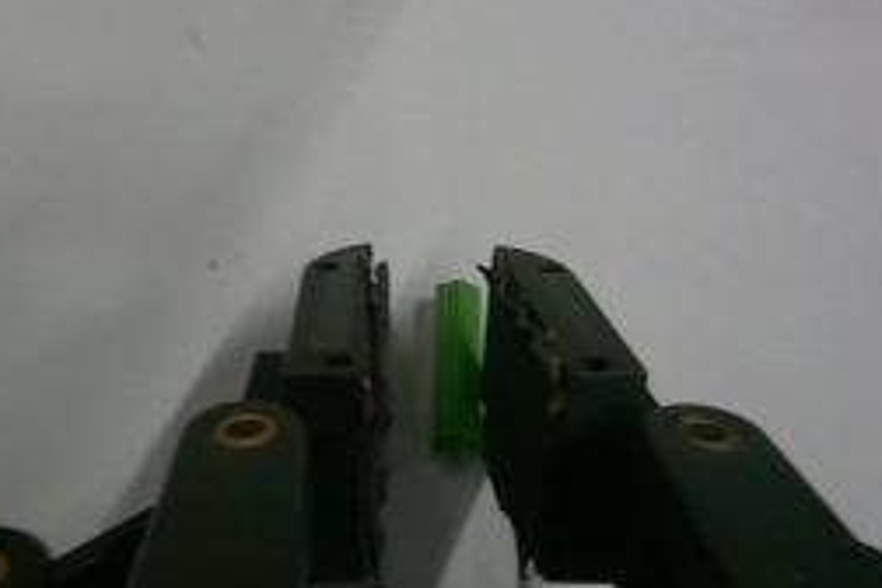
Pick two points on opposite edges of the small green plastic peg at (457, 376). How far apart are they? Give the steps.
Real size ~ 2.5 cm
Edges: (455, 460), (461, 282)
Size in the image = sqrt((461 - 455)**2 + (460 - 282)**2) = 178 px
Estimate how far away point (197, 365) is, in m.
0.108
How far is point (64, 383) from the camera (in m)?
0.103
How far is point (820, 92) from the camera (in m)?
0.158
